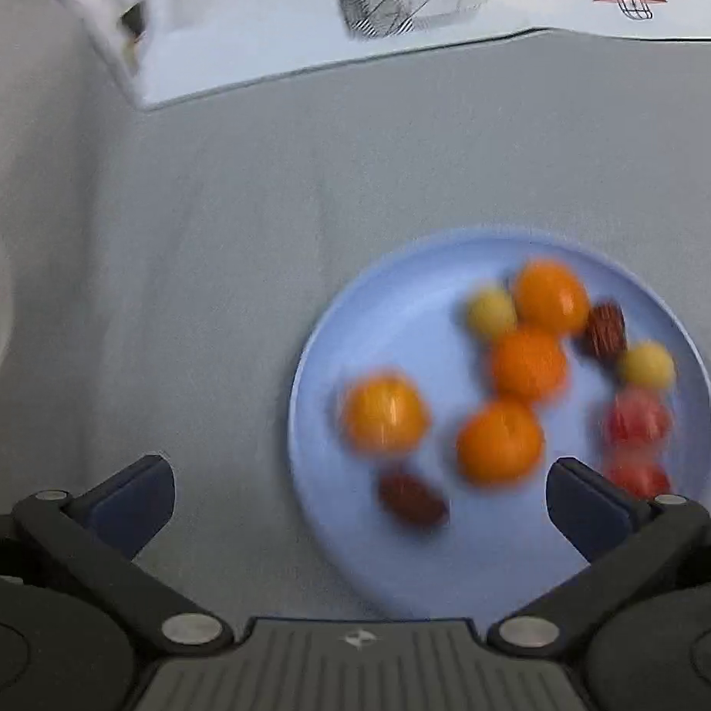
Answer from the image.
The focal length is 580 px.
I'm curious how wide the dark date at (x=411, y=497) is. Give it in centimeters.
2.2 centimeters
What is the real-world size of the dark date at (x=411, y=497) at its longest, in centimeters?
3.5 centimeters
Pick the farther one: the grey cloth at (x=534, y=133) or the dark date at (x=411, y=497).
the grey cloth
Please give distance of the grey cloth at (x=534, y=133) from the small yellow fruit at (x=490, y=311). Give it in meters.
0.162 meters
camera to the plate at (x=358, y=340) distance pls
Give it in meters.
0.281 meters
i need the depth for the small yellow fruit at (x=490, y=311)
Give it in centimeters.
27.4 centimeters
